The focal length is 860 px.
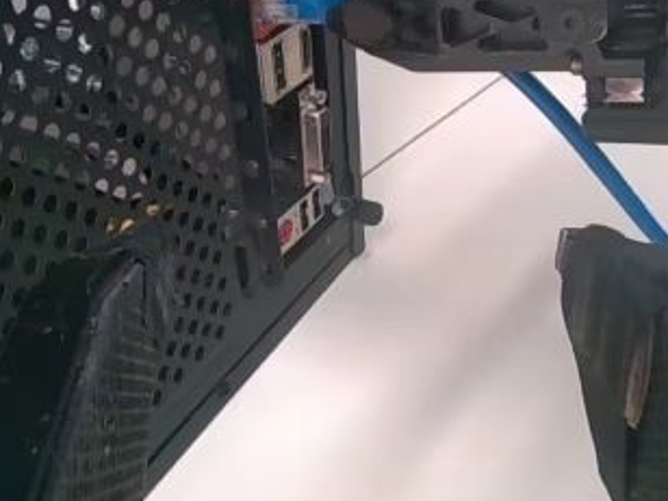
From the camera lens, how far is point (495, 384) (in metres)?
0.290

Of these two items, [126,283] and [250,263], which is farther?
[250,263]

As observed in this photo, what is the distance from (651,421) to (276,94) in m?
0.199

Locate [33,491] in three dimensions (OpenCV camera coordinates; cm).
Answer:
(-2.1, 1.7, 6.1)

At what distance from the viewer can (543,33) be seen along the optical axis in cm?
17.9

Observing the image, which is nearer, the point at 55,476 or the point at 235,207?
the point at 55,476

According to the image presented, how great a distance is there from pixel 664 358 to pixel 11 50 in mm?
140

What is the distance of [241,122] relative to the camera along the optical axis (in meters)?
0.249

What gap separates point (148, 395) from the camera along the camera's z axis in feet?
0.308

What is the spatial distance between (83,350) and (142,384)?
0.060 feet

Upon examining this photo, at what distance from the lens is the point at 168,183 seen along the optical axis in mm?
227

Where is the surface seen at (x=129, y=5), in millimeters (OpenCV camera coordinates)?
(-48, -58, 195)

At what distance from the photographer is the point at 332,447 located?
0.273 m

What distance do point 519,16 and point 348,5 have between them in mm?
60

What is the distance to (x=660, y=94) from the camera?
17.6cm

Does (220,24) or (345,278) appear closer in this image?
(220,24)

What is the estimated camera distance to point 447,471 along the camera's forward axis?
0.263 m
